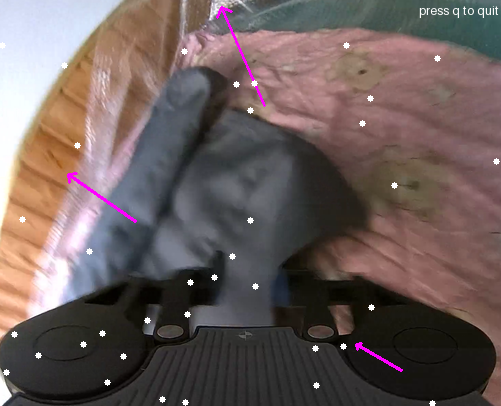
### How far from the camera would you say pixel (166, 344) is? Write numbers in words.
fifty-five millimetres

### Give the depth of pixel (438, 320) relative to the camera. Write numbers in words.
fifty-four millimetres

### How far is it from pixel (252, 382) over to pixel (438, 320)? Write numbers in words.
fifty-seven millimetres

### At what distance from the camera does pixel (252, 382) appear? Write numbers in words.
forty-three millimetres

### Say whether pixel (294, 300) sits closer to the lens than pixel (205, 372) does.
nope

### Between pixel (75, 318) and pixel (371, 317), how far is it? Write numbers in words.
eighty-six millimetres

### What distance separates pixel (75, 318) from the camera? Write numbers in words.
fifty-five millimetres

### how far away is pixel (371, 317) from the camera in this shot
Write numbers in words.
sixty-one millimetres

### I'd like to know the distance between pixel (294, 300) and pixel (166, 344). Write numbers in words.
forty-one millimetres

